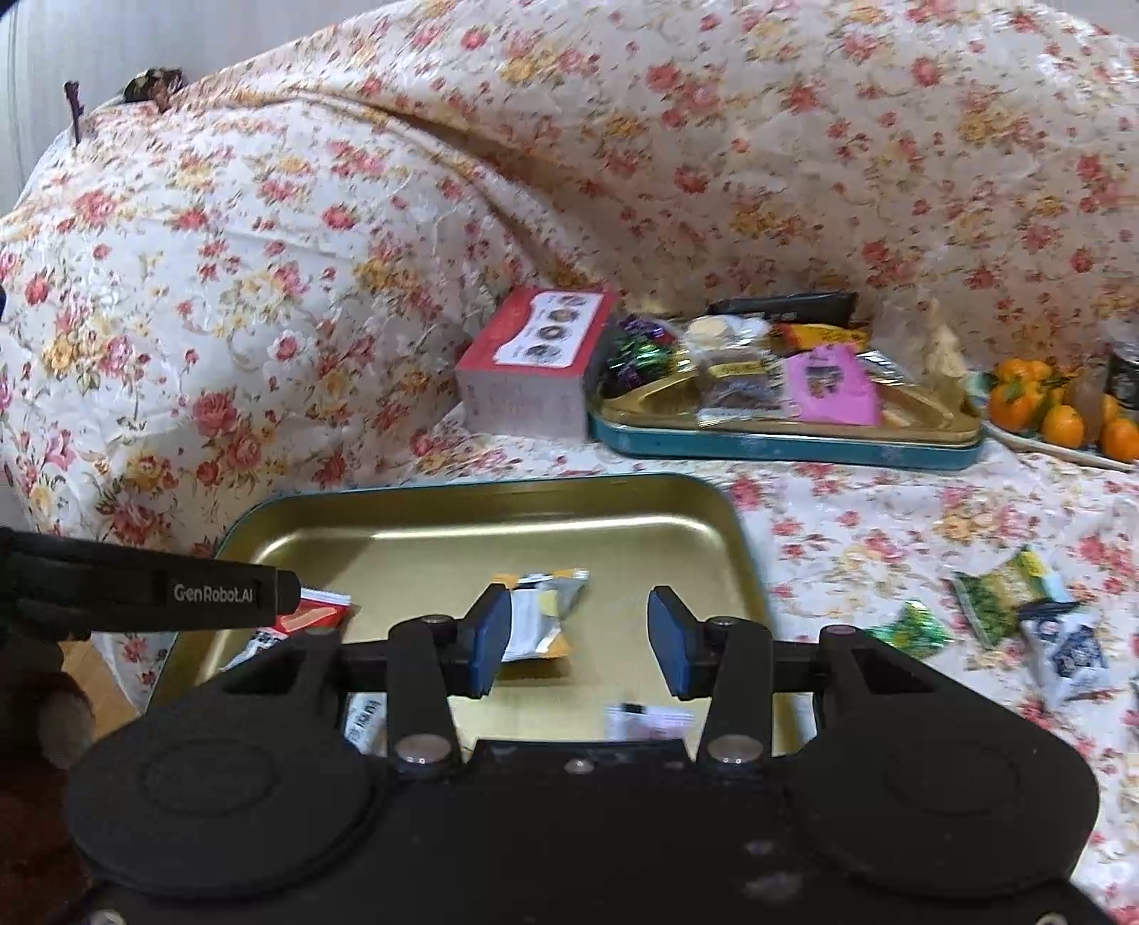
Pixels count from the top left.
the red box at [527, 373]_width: 10.4 cm
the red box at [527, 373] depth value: 37.4 cm
